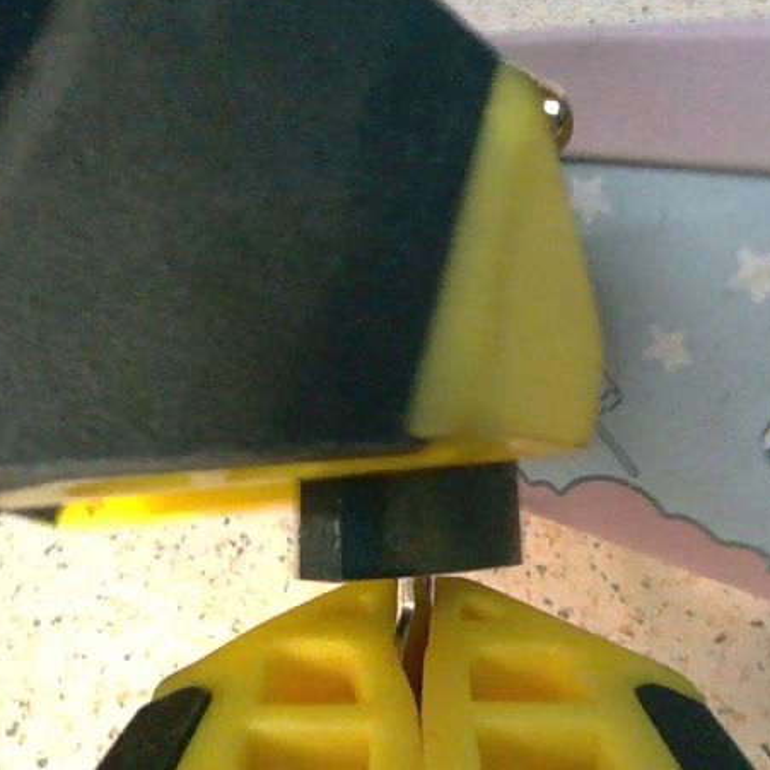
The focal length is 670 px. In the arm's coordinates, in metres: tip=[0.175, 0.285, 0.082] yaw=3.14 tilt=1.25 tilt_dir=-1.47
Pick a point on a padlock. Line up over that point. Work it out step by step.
Padlock: at (410, 530)
Where the gripper would land: (422, 615)
Gap right in the image: about 0.006 m
Gap up in the image: about -0.001 m
Image right, in the arm's axes = (cos(yaw), sin(yaw)) = (cos(3.14), sin(3.14)) = (-1.000, 0.002)
Image up, in the arm's axes = (-sin(yaw), cos(yaw)) = (-0.002, -1.000)
Move = gap right * image right + gap up * image up = 0.006 * (-1.000, 0.002) + (-0.001) * (-0.002, -1.000) = (-0.006, 0.001) m
Target = tip + move = (0.175, 0.285) + (-0.006, 0.001) = (0.169, 0.286) m
Distance to move = sqrt((-0.006)^2 + 0.001^2) = 0.006 m
Lined up to begin with (within 0.02 m)? 0.006 < 0.02, so yes
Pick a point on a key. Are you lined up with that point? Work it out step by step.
Key: at (408, 598)
Where the gripper would land: (422, 615)
Gap right in the image: about 0.002 m
Gap up in the image: about -0.003 m
Image right, in the arm's axes = (cos(yaw), sin(yaw)) = (cos(3.14), sin(3.14)) = (-1.000, 0.002)
Image up, in the arm's axes = (-sin(yaw), cos(yaw)) = (-0.002, -1.000)
Move = gap right * image right + gap up * image up = 0.002 * (-1.000, 0.002) + (-0.003) * (-0.002, -1.000) = (-0.002, 0.003) m
Target = tip + move = (0.175, 0.285) + (-0.002, 0.003) = (0.173, 0.288) m
Distance to move = sqrt((-0.002)^2 + 0.003^2) = 0.004 m
Lined up (within 0.02 m)? 0.004 < 0.02, so yes
